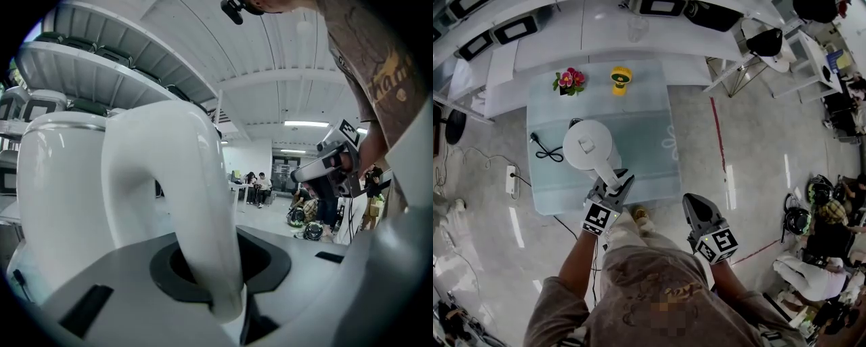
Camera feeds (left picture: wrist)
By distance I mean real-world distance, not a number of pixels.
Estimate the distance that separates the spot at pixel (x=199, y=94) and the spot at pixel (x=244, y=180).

roughly 3.78 metres

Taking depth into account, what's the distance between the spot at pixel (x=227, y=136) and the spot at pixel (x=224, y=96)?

Around 2.64 metres.

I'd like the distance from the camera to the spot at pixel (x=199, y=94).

1.09 metres from the camera.

